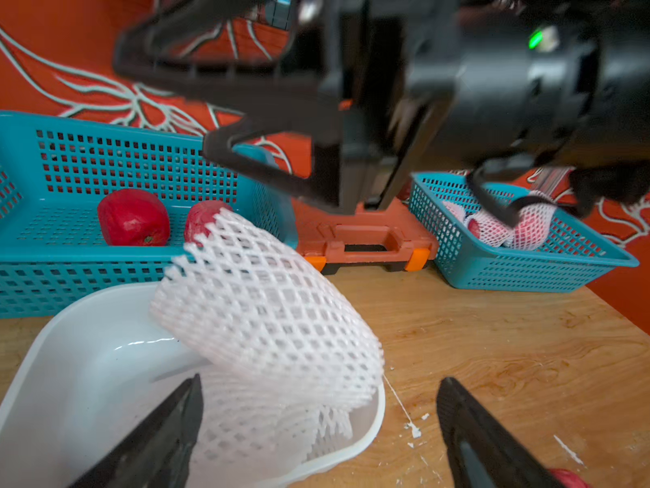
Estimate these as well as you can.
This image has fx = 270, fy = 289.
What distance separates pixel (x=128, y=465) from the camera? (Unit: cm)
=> About 6.2 centimeters.
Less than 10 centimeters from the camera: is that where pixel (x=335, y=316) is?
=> No.
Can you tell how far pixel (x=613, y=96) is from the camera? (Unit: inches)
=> About 3.6 inches.
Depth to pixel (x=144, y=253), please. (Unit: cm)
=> About 23.0 centimeters.
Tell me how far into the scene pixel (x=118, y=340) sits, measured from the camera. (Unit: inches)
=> About 9.9 inches.
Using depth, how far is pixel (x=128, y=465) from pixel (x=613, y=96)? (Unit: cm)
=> About 17.2 centimeters.
